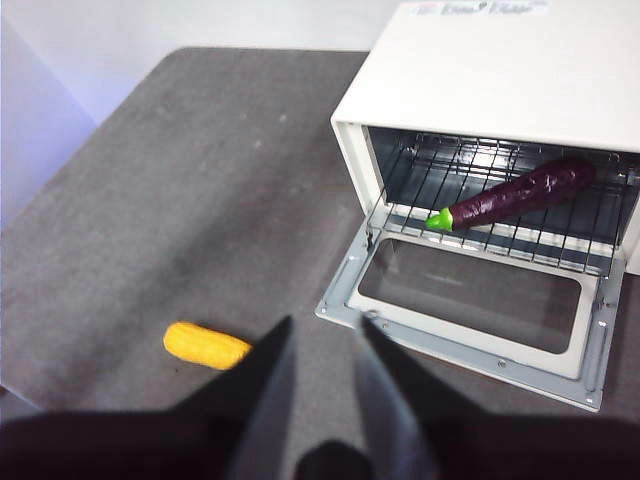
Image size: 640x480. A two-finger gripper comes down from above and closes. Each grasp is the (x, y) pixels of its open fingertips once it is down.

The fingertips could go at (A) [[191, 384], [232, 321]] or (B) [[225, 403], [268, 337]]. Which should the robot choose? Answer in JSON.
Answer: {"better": "A", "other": "slips"}

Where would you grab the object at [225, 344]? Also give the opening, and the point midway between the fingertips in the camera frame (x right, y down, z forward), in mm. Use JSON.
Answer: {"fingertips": [[196, 374], [220, 328]], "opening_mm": 62, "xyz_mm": [-149, 141, 566]}

